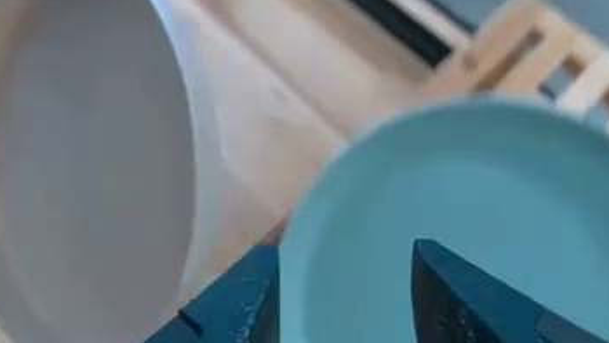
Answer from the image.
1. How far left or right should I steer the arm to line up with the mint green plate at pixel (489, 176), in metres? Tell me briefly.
Roughly 0.081 metres right.
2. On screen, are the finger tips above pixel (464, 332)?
Yes.
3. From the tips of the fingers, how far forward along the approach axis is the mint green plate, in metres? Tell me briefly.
Approx. 0.152 metres.
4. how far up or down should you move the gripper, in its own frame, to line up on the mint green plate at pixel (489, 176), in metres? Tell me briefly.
Shift 0.040 metres down.
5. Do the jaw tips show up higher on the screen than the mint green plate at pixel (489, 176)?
No.
